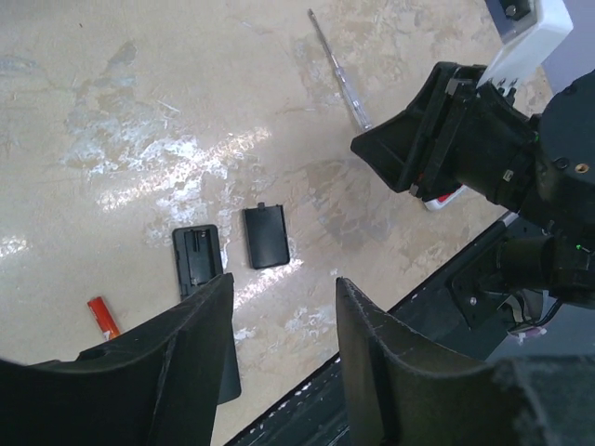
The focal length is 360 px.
Q: depth check: point (554, 222) vs point (157, 35), which is farther
Tell me briefly.
A: It would be point (157, 35).
Q: I want to know how far point (369, 231) is from the camera. Tell me briefly.
A: I'd say 0.387 m.
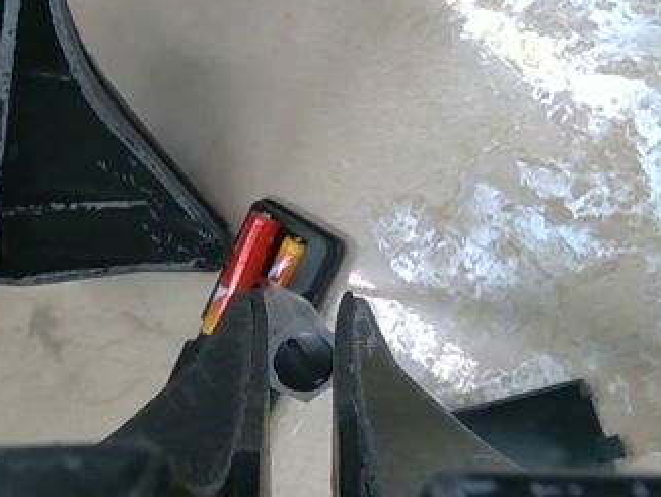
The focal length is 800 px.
Q: I want to know how far point (513, 418) is from the camera. Tell me briefly.
A: I'd say 0.223 m.
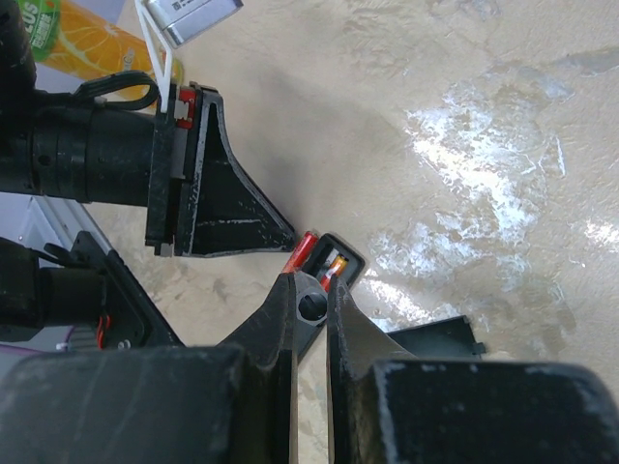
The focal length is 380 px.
Q: I want to know how far point (330, 250) is from the camera. Tell me briefly.
A: I'd say 0.271 m.
